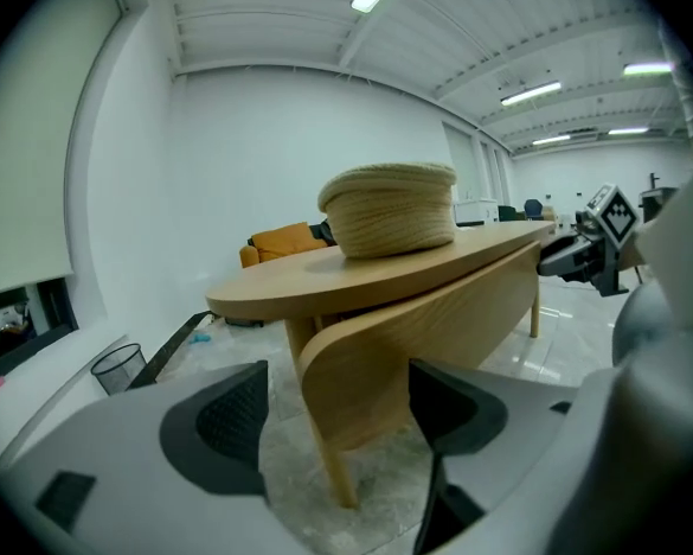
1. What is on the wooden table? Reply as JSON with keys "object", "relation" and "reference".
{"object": "woven cream basket", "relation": "on", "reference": "wooden table"}
2. Is the orange sofa @ [278, 244] nearer the camera than the point at [378, 129], or is it the reverse? Reply in plain English.
Between the orange sofa @ [278, 244] and the point at [378, 129], the one closer to the camera is the orange sofa @ [278, 244].
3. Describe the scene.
A wide-angle view shows a bright, white-walled room with a shiny tiled floor and strip lights on the ceiling. A light wooden table with a woven cream basket on it stands in the middle, with an orange seat behind it and a dark mesh bin to the left. Gripper jaws show in the foreground, and another gripper with a black-and-white marker is at the right.
4. What's the camera depth reading for the point at [325, 217] in meters? Reply in plain English.
Along the camera's viewing axis, the point at [325, 217] is 1.78 metres out.
